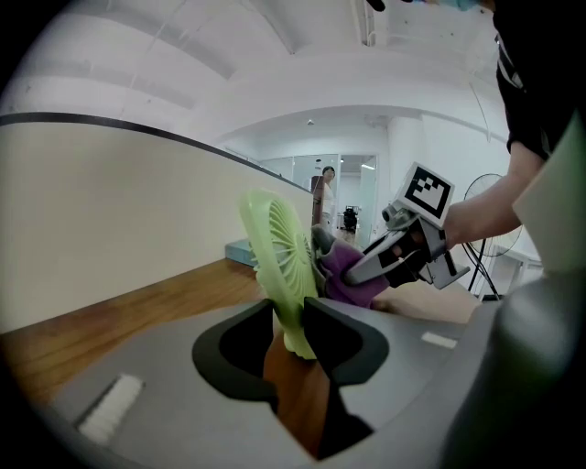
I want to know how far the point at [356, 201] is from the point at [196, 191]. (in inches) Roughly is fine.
173
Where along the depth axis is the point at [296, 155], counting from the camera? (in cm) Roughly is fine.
349
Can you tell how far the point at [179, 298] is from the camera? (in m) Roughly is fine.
0.17
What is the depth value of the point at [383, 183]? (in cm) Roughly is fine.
283
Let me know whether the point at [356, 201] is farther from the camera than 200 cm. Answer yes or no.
Yes
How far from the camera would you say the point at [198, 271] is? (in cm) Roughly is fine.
25
